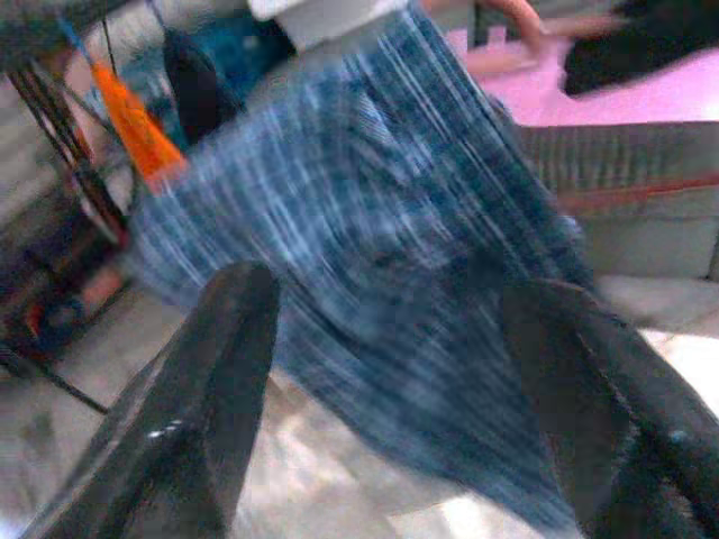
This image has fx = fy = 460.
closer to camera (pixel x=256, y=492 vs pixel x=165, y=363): pixel x=165, y=363
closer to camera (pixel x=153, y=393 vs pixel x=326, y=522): pixel x=153, y=393
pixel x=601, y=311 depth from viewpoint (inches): 3
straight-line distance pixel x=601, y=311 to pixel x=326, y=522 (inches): 36
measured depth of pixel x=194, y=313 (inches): 3
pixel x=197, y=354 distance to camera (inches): 3
